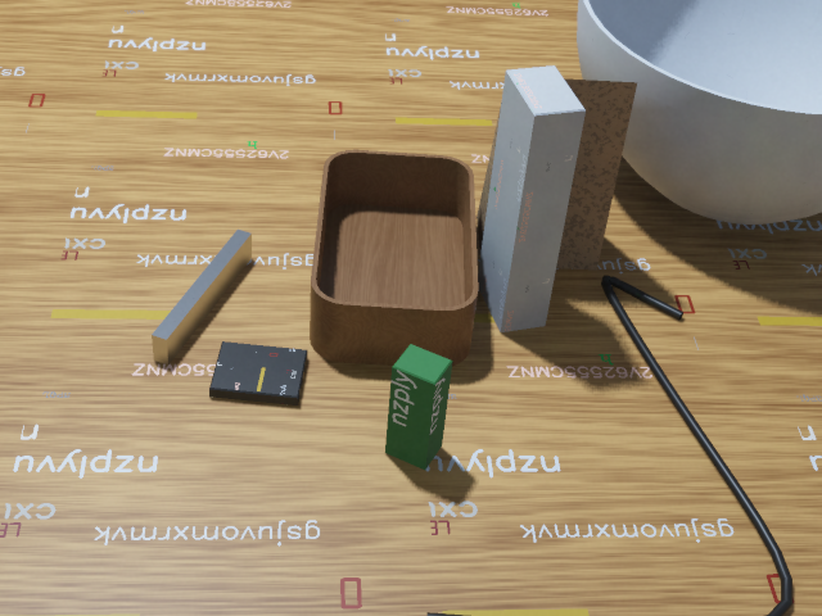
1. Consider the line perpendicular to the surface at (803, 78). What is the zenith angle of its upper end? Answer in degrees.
Around 51°
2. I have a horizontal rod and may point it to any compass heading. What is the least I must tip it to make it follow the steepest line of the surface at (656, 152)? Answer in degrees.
Around 68°
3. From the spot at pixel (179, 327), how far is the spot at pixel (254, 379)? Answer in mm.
Around 56 millimeters
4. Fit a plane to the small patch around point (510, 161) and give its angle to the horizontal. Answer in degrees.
Around 90°
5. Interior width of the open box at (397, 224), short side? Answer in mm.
Around 92 millimeters
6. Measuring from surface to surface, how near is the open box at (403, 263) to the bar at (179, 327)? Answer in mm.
Around 43 millimeters
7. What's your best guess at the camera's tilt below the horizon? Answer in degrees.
Around 41°
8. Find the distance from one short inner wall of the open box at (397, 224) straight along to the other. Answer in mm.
Around 149 millimeters
